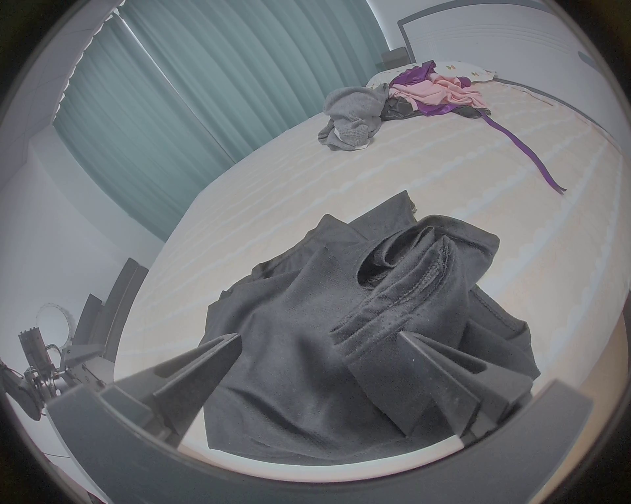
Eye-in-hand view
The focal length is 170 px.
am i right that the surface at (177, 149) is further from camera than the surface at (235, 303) yes
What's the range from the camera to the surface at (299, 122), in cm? ~125.8 cm
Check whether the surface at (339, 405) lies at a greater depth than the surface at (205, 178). no
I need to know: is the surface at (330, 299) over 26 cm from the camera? no
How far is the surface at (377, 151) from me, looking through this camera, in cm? ~28.8 cm
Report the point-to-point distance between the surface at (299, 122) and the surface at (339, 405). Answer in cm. ~170.3 cm
